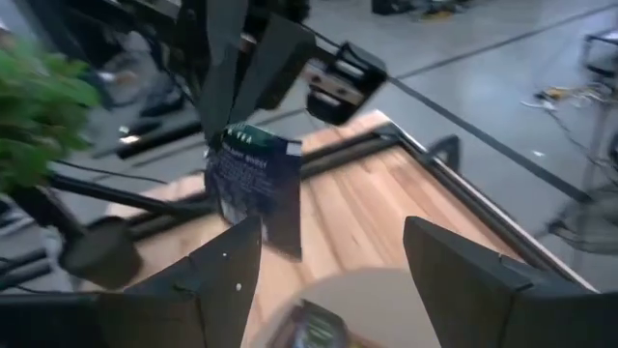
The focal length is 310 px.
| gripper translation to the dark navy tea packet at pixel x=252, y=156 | 3 cm to the left, 2 cm up, 3 cm forward |
